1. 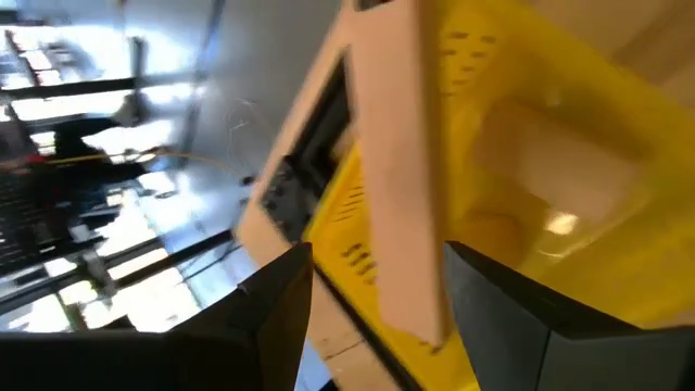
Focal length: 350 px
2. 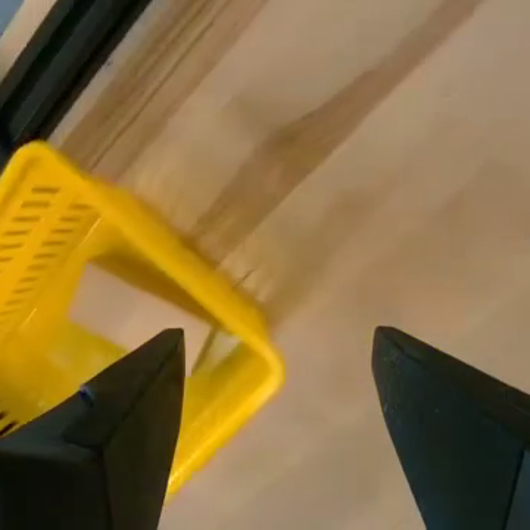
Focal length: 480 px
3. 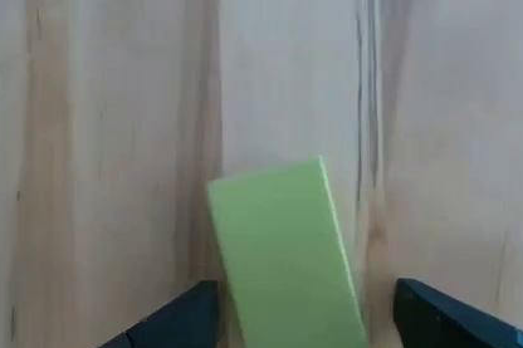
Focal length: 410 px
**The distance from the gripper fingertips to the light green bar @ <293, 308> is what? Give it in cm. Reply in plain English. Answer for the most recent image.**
1.8 centimetres.

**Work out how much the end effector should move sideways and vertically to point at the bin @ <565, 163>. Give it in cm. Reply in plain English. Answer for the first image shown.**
7.4 centimetres right and 2.2 centimetres up, then it's aligned.

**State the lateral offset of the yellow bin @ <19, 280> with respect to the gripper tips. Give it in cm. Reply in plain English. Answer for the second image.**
Maybe 10.7 centimetres left.

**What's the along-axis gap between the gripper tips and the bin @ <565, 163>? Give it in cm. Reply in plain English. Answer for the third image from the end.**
Around 3.7 centimetres forward.

